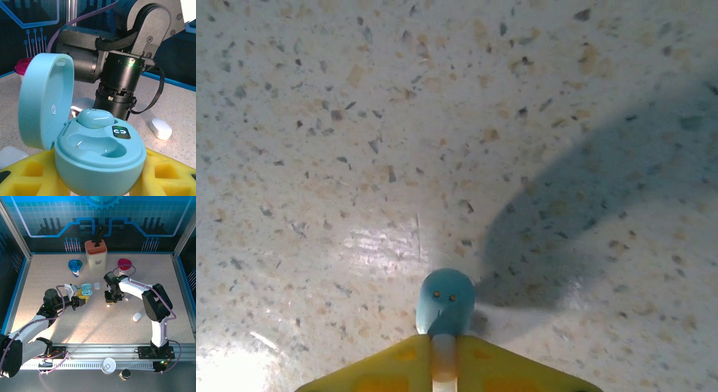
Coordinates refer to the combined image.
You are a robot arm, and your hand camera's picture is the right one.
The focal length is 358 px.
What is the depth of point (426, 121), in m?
0.089
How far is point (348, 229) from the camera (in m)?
0.107
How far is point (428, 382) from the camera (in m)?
0.067
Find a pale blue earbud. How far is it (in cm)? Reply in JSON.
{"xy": [445, 301], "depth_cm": 9.2}
